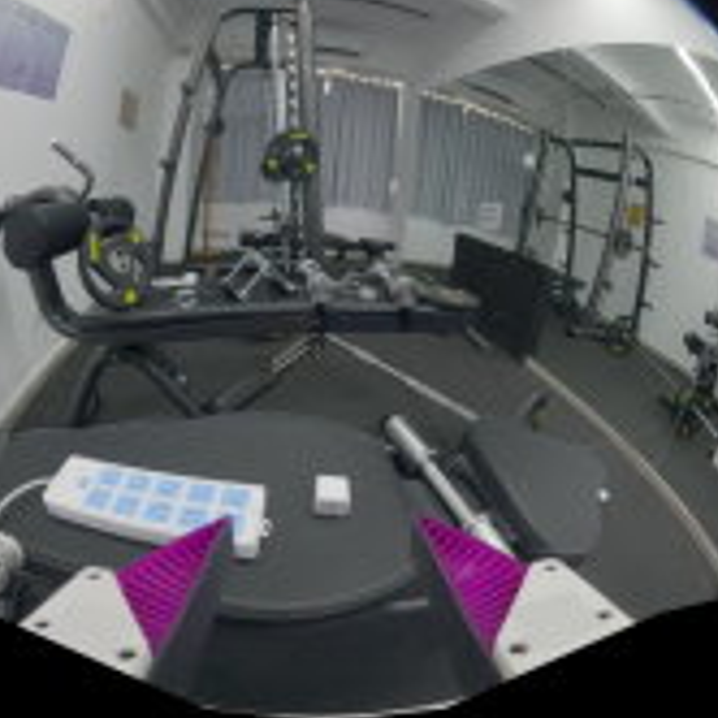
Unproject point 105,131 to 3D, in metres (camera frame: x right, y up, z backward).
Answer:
(-1.629, 1.569, -1.735)

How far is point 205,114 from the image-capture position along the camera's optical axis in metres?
3.226

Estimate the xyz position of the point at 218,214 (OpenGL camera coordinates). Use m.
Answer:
(-1.615, 1.734, -4.016)

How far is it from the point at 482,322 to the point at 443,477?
8.081 feet

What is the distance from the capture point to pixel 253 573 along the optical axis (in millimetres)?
356

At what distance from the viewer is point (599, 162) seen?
3715 mm

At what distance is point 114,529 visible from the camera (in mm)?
348

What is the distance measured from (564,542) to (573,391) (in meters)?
2.022

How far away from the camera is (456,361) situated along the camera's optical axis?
7.636ft

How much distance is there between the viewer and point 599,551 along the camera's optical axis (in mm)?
1032

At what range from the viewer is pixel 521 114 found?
4110mm

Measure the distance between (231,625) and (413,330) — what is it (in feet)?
2.980

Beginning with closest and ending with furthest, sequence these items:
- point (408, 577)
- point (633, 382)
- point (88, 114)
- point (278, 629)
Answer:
point (278, 629) < point (408, 577) < point (88, 114) < point (633, 382)

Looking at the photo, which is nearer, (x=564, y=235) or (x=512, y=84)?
(x=512, y=84)

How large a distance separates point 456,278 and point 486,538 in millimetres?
2972

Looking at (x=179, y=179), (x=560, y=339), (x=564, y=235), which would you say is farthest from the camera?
(x=564, y=235)

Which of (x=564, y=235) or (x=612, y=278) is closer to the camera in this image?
(x=612, y=278)

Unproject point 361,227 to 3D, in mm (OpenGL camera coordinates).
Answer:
(50, 1676, -4613)

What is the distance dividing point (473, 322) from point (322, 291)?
223.3 cm

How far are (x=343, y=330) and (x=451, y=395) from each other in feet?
3.472

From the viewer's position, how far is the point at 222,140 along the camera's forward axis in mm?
3644

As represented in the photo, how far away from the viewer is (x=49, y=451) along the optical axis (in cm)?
43.5

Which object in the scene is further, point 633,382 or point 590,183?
point 590,183
